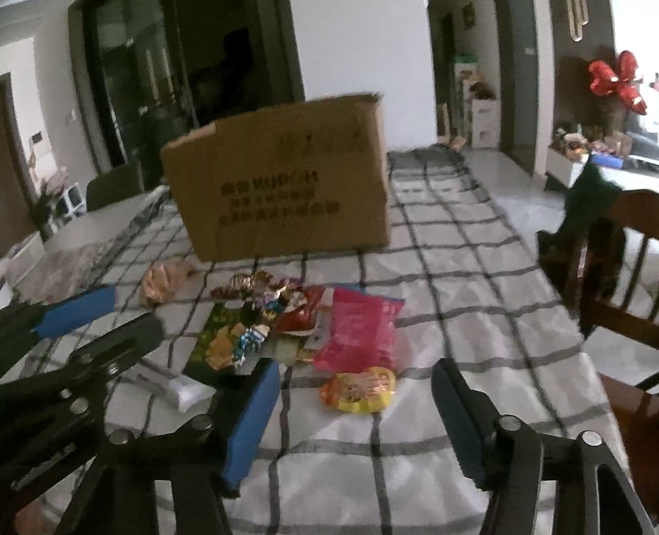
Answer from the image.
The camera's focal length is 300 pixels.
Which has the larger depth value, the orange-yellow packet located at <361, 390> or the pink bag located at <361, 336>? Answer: pink bag
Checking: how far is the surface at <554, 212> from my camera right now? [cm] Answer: 169
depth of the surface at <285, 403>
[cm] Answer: 18
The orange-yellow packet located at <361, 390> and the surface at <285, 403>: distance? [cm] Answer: 5
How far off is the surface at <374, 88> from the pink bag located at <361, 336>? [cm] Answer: 134
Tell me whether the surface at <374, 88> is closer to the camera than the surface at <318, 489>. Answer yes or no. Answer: no
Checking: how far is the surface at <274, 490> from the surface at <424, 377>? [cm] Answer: 12
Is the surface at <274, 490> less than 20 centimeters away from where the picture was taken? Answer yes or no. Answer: yes
